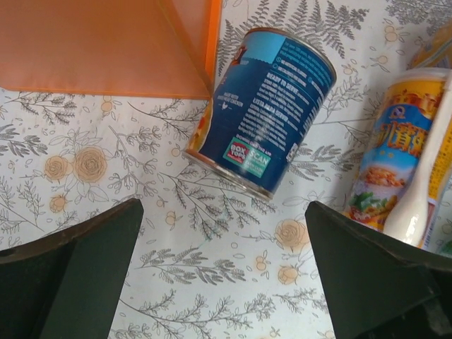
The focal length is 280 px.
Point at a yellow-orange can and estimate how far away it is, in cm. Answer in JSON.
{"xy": [408, 109], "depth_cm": 20.1}
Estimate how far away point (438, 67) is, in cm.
21.5
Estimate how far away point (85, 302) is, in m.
0.097
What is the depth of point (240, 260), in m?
0.268
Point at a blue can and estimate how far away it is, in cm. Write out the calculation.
Location: (261, 112)
Opposite edges: (225, 176), (299, 41)
Span in pixels = sqrt((299 - 225)**2 + (176 - 41)**2) = 154 px
Physical span ~ 10.7 cm
Depth = focal length * physical span / span in pixels = 280 * 10.7 / 154 = 19.5 cm
